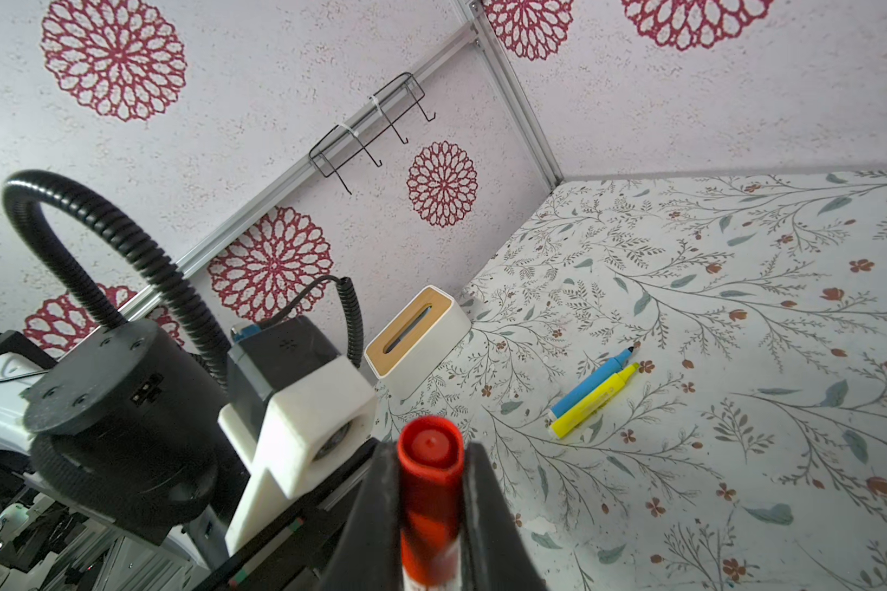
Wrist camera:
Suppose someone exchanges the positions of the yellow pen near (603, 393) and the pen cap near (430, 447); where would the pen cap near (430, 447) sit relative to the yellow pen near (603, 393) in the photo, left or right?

right

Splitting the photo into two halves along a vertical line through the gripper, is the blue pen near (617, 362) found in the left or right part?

right

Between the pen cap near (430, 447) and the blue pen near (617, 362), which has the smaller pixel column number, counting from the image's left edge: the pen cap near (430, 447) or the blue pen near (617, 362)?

the pen cap

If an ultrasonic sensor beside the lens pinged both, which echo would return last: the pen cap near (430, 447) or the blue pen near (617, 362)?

the blue pen

